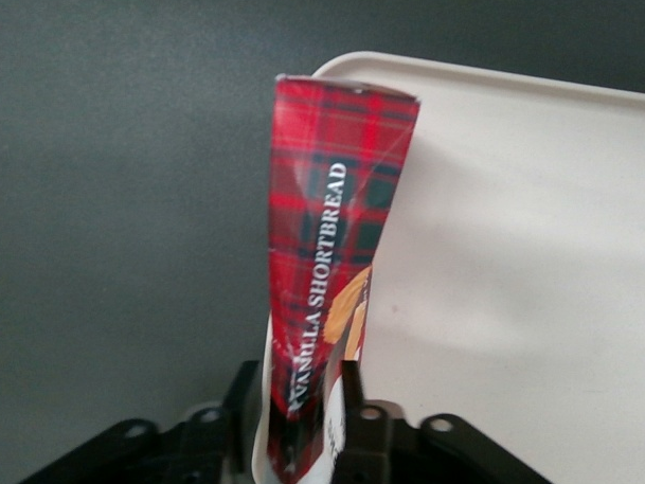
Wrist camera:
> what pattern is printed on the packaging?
it has a tartan plaid pattern in red and dark green.
> camera to the surface at (430, 413) distance pls
Tell me briefly.
23.9 cm or so.
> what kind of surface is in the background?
a plain dark grey surface
> Which of the surface at (414, 238) or the red cookie box seen at (329, 253) is the shorter distance from the camera? Tell me briefly.
Should be the red cookie box seen at (329, 253).
> Tell me if the surface at (580, 412) is beyond 50 cm from the camera. (Y/N)
N.
> Please tell me the depth of the surface at (619, 281) as seen from the camera. Tell me briefly.
Around 22.1 cm.
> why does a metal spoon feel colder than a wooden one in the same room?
metal conducts heat away from your hand faster than wood does.
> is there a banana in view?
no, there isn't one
